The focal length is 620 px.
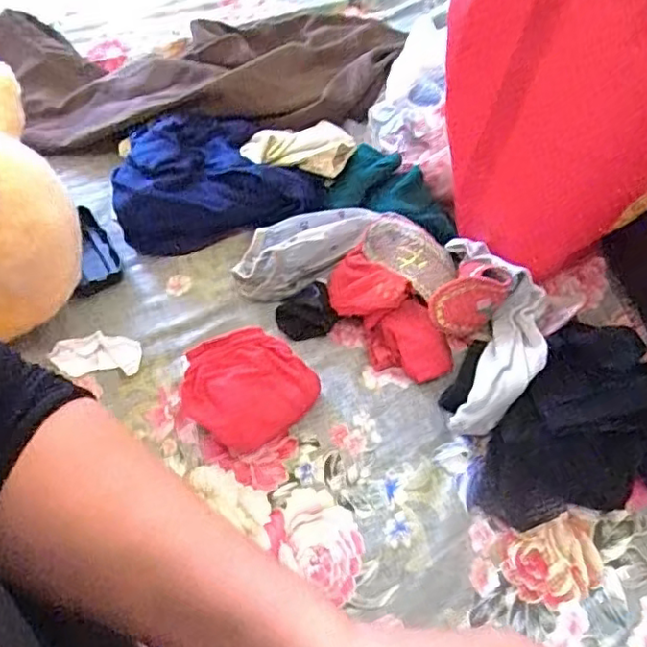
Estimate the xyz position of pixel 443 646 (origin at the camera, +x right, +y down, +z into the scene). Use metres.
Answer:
(0.049, 0.132, 0.254)

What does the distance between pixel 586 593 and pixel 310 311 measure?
311 mm

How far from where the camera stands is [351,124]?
0.710 metres

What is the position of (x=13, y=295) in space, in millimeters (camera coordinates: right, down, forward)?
(-221, -20, 446)

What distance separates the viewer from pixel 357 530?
0.480 m

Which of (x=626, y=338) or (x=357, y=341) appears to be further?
(x=357, y=341)

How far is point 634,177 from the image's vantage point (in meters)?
0.490

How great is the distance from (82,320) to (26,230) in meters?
0.185

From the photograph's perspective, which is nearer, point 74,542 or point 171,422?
point 74,542

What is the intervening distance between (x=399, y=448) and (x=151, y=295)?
28.3 centimetres

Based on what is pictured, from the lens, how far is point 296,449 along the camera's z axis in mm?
510

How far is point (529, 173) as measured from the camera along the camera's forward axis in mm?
515

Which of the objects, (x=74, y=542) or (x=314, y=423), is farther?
(x=314, y=423)

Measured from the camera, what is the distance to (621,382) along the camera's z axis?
495 millimetres

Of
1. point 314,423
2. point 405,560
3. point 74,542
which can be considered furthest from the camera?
point 314,423

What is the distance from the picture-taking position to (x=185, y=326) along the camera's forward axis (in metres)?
0.584

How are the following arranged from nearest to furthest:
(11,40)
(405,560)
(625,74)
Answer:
1. (625,74)
2. (405,560)
3. (11,40)

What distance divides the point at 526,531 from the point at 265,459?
21.0 centimetres

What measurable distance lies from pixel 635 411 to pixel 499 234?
18.9 centimetres

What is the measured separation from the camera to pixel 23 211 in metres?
0.412

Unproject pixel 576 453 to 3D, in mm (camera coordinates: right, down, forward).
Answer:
(198, 102, 489)

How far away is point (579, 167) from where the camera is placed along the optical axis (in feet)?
1.618

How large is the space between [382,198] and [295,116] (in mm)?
151
